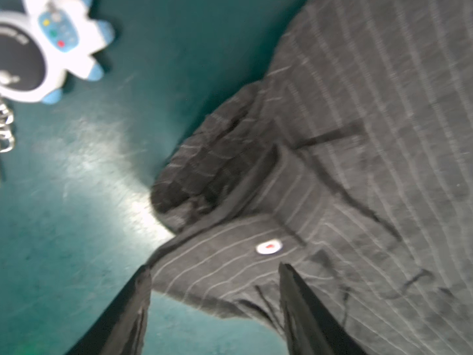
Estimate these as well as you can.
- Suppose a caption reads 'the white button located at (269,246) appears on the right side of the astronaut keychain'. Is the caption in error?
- No
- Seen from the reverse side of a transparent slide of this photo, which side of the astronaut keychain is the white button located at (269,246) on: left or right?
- Left
